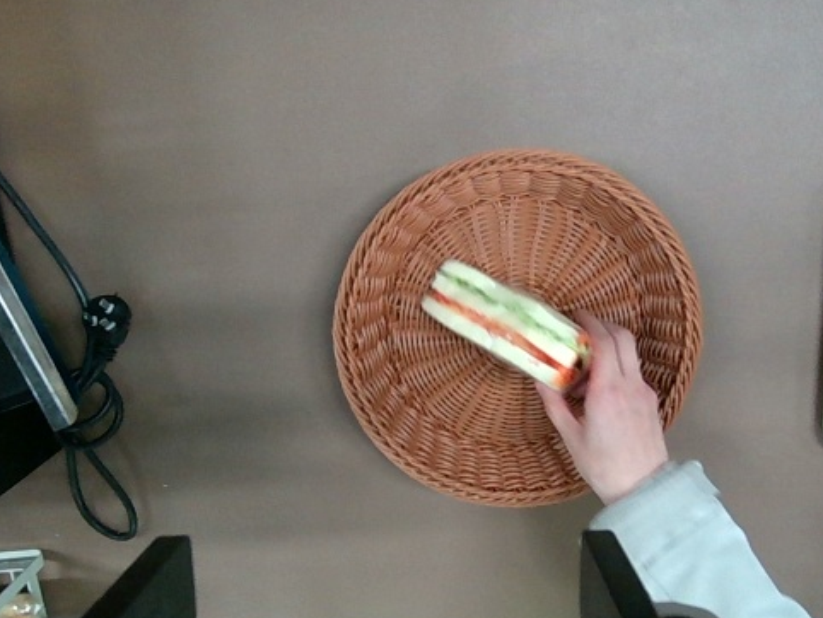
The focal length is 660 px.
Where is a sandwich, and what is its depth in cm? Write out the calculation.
Location: (526, 333)
Edge pixels: (493, 353), (526, 294)
Apparent size = sqrt((526 - 493)^2 + (353 - 294)^2) = 68 px
Physical size: about 5.1 cm
Distance = focal length * physical size / apparent size = 660 * 5.1 / 68 = 49.5 cm
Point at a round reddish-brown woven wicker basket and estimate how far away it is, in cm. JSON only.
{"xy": [557, 226], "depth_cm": 54.8}
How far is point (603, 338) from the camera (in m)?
0.49
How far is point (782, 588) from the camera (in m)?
0.66
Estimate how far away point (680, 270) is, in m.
0.52
